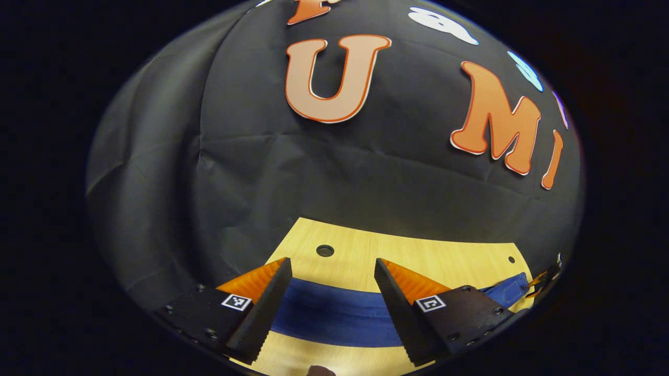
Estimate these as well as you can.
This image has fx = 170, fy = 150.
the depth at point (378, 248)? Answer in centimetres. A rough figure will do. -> 52 centimetres or so.
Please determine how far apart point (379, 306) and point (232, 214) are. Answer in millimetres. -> Best guess: 606 millimetres.
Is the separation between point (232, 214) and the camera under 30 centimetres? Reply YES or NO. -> NO
